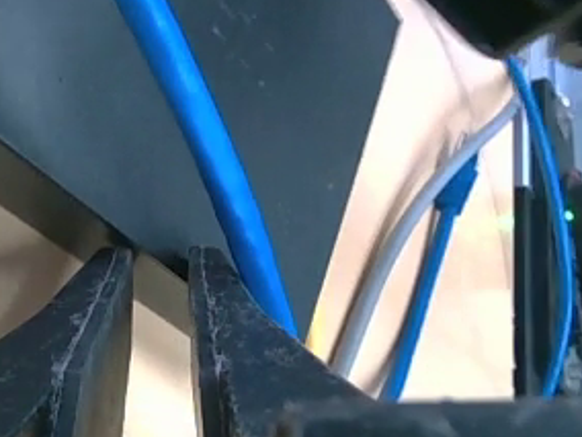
Operator: What depth would a depth sensor at the camera report for the spot at pixel column 35, row 372, in m? Round it.
Robot: About 0.08 metres.
Operator: Find the difference in distance from the camera, the spot at pixel column 21, row 126 versus the spot at pixel column 3, row 431. Use m. Round it.
Robot: About 0.05 metres.
Operator: Depth of the spot at pixel column 324, row 241 from the viewer, in m? Round it.
Robot: About 0.18 metres.
Operator: What's the camera depth reading for the spot at pixel column 464, row 239, in m? Round it.
Robot: About 0.38 metres.
